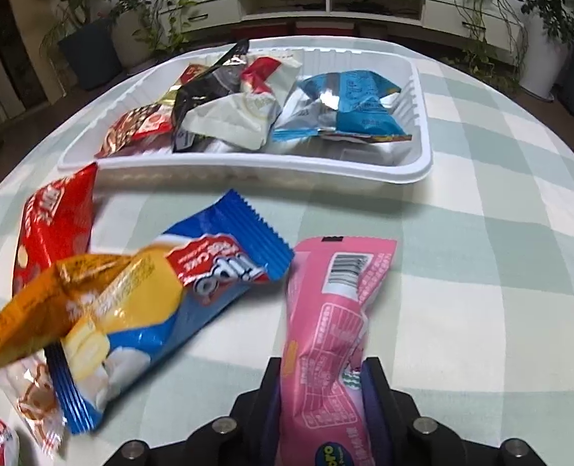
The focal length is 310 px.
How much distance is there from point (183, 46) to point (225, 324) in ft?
6.83

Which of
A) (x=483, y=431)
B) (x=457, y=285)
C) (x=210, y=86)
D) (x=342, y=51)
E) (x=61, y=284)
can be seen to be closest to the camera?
(x=483, y=431)

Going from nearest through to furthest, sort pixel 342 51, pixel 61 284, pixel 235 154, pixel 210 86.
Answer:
pixel 61 284
pixel 235 154
pixel 210 86
pixel 342 51

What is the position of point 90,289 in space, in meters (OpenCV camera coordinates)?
(-0.090, 0.021, 0.120)

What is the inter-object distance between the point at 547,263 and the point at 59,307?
252 mm

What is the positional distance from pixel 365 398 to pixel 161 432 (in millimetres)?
90

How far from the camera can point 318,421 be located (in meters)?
0.08

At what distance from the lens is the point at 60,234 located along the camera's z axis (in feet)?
0.51

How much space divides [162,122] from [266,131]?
10.5 centimetres

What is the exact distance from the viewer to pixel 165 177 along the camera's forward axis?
202 mm

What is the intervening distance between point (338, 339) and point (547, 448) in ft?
0.37

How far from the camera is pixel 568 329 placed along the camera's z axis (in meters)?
0.11

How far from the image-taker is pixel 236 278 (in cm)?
12.6

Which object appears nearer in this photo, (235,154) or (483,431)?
(483,431)

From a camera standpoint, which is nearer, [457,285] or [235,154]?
[457,285]

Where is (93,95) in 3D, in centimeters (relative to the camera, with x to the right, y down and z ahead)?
(-144.3, -108.4, 182.7)

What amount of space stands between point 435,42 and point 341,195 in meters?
1.92

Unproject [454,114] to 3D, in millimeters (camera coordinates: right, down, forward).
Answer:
(143, -114, 236)

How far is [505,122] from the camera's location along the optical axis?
0.755 ft

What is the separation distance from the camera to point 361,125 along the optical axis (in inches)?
6.78

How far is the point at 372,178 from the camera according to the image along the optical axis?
14.9cm

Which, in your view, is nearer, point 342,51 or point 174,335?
point 174,335

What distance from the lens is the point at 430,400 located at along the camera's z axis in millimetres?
102
